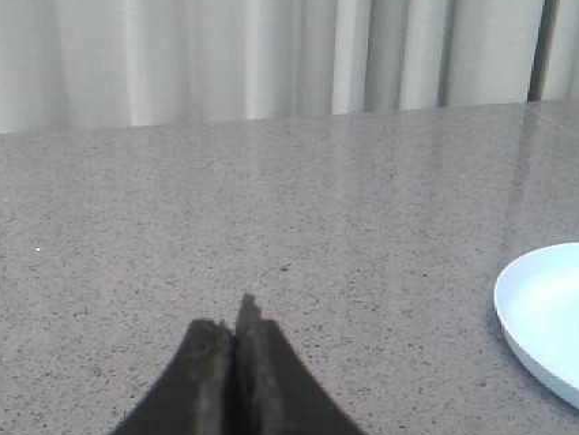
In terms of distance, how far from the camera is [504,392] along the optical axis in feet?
1.217

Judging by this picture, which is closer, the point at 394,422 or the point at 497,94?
the point at 394,422

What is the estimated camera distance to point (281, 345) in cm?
10.8

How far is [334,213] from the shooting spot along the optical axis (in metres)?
0.561

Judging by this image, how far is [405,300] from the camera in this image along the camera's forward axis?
44.5 centimetres

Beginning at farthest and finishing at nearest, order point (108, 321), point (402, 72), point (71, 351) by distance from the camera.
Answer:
point (402, 72) → point (108, 321) → point (71, 351)

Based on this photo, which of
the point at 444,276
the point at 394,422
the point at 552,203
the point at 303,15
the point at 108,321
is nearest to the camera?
the point at 394,422

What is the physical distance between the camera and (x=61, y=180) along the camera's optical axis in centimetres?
61.8

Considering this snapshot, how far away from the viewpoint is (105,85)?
2.424 ft

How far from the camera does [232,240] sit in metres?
0.516

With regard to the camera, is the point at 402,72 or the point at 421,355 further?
the point at 402,72

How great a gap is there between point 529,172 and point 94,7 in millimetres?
468

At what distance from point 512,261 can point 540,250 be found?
2.7 cm

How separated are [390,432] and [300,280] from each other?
0.478 feet

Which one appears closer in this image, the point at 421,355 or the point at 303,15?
the point at 421,355

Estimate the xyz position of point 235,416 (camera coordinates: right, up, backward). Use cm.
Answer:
(-0.9, -3.2, -10.9)

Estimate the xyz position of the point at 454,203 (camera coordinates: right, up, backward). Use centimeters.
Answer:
(13.9, 1.2, -57.9)

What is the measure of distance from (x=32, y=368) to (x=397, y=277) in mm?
246

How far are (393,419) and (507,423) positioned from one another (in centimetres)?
5.7

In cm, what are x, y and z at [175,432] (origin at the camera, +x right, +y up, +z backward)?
(-1.4, -2.6, -7.9)

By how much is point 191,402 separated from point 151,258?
414 mm

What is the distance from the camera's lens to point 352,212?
564 mm

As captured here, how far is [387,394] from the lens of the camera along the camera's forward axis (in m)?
0.366
